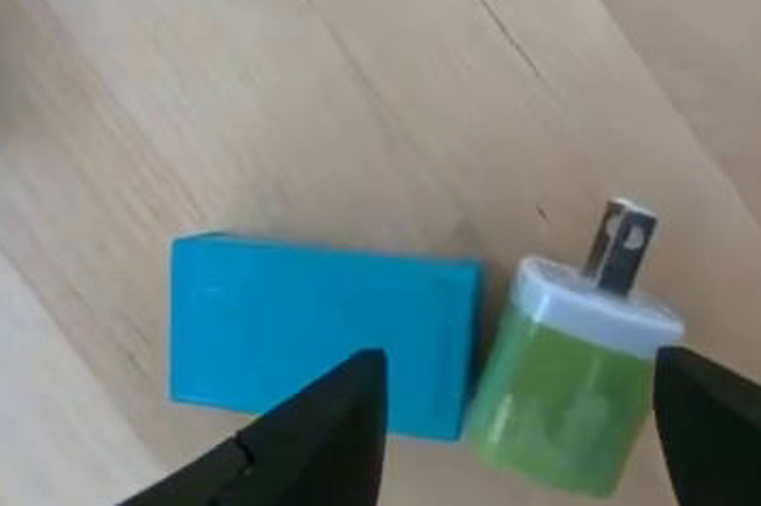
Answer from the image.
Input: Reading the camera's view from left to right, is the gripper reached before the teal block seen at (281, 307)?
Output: no
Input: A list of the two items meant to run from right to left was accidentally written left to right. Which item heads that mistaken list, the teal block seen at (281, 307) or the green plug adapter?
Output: the teal block
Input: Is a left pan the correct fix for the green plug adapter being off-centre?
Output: no
